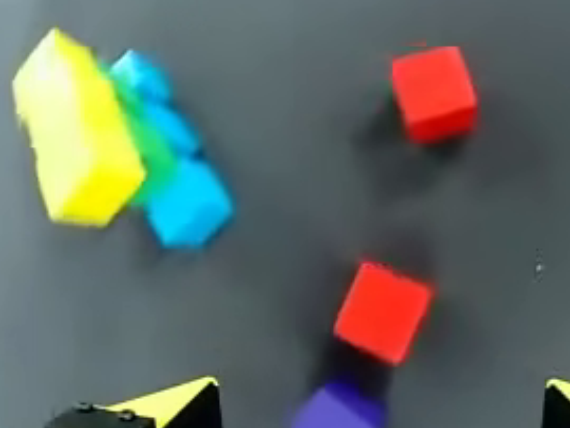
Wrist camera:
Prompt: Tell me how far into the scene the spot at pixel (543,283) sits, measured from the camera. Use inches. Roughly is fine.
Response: 7 in

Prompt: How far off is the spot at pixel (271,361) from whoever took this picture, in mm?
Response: 215 mm

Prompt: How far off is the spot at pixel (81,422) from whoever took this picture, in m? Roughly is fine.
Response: 0.08 m

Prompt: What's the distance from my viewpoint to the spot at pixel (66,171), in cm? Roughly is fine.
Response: 16 cm

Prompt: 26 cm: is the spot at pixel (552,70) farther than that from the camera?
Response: No

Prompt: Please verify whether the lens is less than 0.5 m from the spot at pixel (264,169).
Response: Yes

